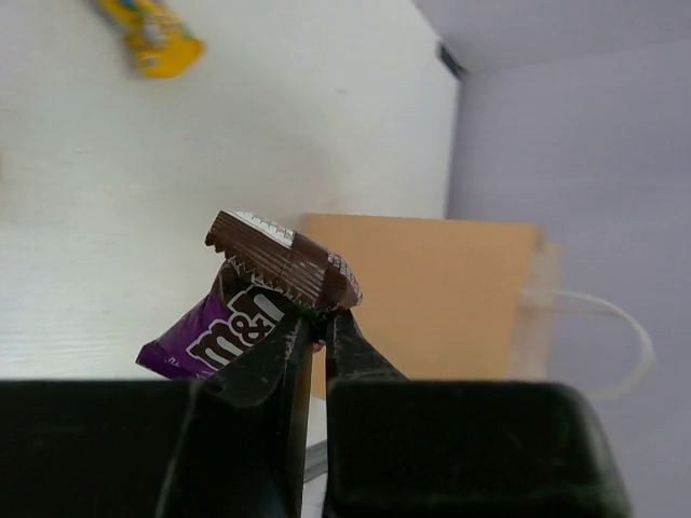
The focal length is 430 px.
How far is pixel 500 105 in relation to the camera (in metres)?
0.888

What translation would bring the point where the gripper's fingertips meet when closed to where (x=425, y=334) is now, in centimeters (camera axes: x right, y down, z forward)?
(8.6, 4.8, 23.8)

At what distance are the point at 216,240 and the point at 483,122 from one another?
0.902 meters

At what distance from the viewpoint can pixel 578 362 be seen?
2.543ft

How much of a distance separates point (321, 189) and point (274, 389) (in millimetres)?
488

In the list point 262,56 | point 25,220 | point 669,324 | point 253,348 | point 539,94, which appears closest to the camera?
point 253,348

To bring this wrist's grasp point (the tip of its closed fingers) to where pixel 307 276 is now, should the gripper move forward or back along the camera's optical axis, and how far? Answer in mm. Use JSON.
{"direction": "back", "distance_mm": 26}

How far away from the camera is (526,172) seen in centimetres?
84.9

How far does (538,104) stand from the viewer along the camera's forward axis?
2.773 feet

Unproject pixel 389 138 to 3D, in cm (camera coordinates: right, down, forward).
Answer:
(8.2, -19.7, 67.0)

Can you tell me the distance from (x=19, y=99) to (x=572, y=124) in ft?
2.828

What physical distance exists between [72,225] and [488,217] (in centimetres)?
76.9

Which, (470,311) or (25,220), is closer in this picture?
(25,220)

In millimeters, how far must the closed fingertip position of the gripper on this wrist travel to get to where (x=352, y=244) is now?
329

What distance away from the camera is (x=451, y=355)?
1.191ft

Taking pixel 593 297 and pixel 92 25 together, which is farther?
pixel 593 297

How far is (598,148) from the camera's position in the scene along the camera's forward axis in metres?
0.780

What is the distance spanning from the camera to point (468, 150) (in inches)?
36.18

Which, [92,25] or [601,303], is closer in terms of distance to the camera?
[92,25]

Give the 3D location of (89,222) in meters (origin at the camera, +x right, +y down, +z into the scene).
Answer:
(-0.192, -0.031, 0.325)

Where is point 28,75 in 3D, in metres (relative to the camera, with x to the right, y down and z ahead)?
(-0.210, -0.128, 0.285)

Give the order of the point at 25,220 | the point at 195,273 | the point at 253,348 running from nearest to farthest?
the point at 253,348
the point at 25,220
the point at 195,273

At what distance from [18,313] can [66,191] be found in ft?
0.304

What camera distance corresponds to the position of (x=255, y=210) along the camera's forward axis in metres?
0.460

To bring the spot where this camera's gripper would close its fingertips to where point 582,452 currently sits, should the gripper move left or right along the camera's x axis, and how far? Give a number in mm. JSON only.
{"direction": "right", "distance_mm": 23}

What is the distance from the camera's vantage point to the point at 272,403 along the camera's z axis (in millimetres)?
65

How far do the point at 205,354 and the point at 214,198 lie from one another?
294mm
